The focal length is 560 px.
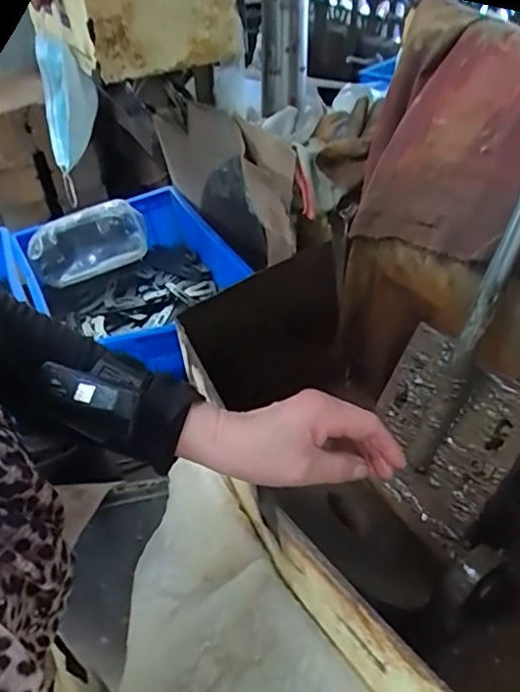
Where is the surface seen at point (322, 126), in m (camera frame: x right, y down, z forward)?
(0.085, -0.297, 0.751)

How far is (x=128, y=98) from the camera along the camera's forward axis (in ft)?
6.996

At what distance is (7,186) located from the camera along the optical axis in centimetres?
217.8

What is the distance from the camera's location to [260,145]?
71.0 centimetres

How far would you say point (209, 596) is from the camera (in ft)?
1.711

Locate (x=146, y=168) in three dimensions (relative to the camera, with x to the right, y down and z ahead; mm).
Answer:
(-456, -711, 2237)

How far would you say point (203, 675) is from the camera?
0.483 metres

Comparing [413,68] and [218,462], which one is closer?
[218,462]

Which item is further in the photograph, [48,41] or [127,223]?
[127,223]

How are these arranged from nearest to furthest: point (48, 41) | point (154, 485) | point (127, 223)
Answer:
point (48, 41) → point (127, 223) → point (154, 485)

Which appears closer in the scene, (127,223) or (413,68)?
(413,68)

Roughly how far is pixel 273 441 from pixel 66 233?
2.315 ft

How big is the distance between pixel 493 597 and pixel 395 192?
0.398 meters

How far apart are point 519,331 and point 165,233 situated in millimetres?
713

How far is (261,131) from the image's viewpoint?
707 millimetres

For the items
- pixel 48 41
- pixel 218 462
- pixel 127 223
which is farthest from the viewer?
pixel 127 223

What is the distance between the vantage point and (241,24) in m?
0.690

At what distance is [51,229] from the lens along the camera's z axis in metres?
0.943

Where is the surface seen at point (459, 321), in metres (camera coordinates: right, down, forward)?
(0.190, -0.023, 0.530)

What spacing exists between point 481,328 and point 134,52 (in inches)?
19.70

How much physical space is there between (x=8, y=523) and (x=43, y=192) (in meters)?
2.227

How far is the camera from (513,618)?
537mm

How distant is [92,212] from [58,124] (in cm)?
21.6
